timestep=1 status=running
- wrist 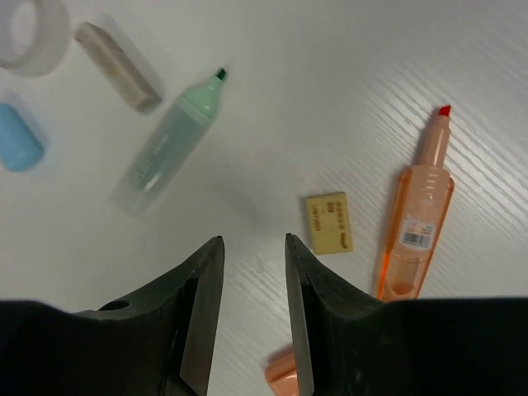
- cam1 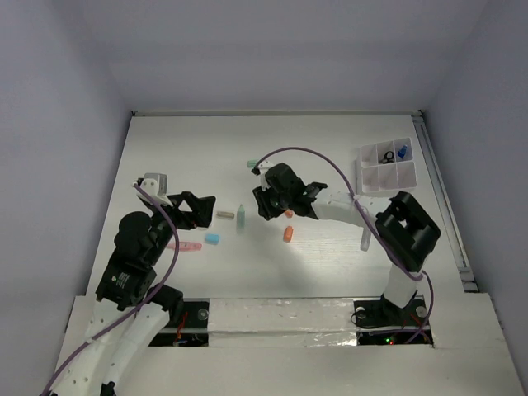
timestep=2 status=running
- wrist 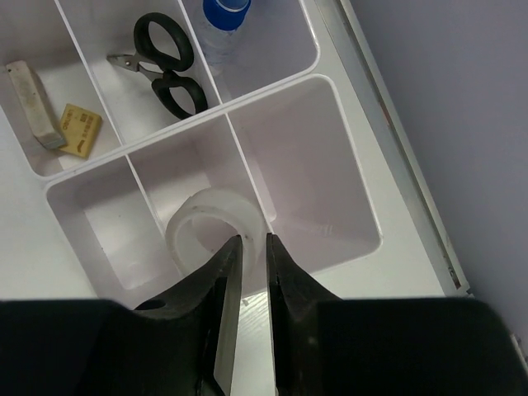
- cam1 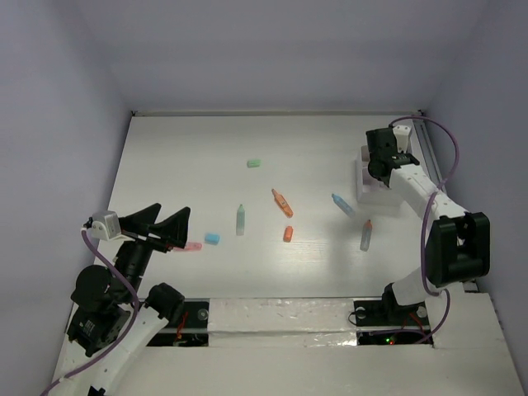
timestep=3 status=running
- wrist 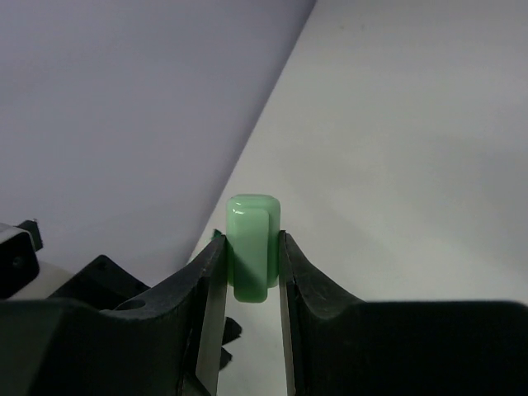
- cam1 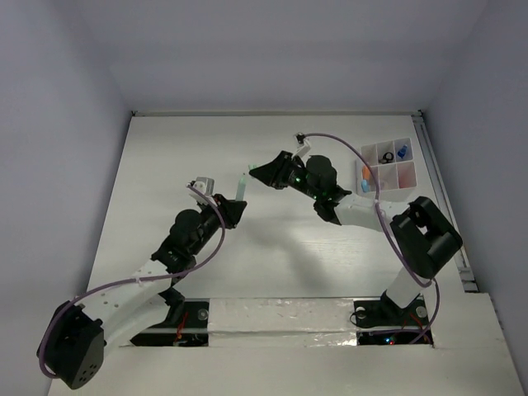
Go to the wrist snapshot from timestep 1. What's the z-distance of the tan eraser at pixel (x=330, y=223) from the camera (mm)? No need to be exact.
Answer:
178
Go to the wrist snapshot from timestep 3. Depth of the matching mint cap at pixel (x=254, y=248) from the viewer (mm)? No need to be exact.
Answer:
137
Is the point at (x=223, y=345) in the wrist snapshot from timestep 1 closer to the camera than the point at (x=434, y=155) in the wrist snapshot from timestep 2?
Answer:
Yes.
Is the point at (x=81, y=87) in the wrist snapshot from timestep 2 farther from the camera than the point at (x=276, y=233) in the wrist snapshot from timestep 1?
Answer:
Yes.
